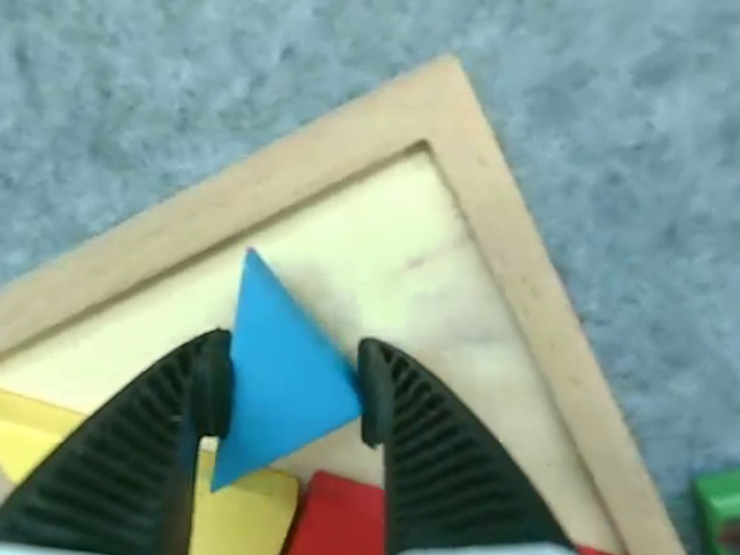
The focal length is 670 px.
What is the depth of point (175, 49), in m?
0.116
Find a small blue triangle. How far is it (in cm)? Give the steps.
Pixel: (279, 370)
Endpoints: (233, 370), (355, 386)
Span in pixels = √((355 − 233)² + (386 − 370)²) = 123 px
Actual span ≈ 2.1 cm
Depth = focal length × actual span ÷ span in pixels = 670 × 2.1 ÷ 123 = 11.4 cm
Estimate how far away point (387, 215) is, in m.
0.119
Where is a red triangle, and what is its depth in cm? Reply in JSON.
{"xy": [338, 533], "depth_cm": 13.2}
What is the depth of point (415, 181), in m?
0.116
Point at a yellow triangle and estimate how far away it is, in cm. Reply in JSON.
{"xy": [235, 526], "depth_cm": 13.7}
